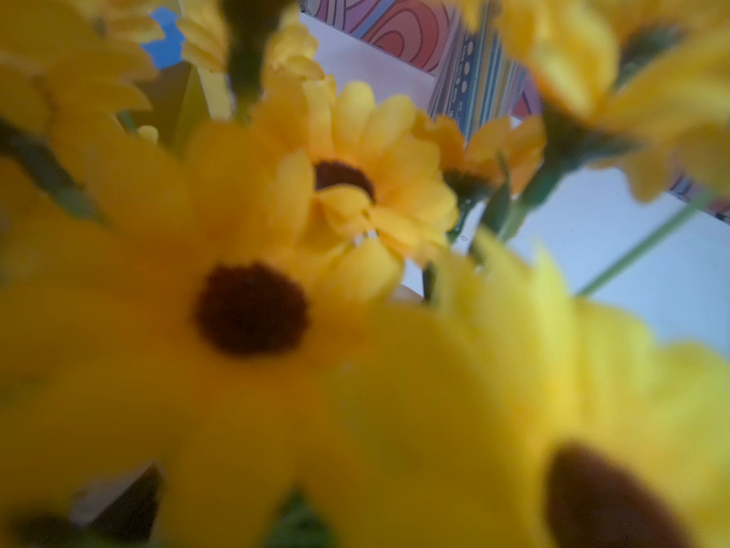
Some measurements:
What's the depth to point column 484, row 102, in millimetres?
285 millimetres
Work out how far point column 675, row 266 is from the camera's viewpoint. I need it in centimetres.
27.6 centimetres
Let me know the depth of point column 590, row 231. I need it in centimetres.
28.5 centimetres
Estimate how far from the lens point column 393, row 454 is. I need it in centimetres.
5.1 centimetres
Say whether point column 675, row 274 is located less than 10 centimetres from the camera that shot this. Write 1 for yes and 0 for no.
0
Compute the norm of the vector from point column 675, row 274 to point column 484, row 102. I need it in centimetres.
21.4 centimetres
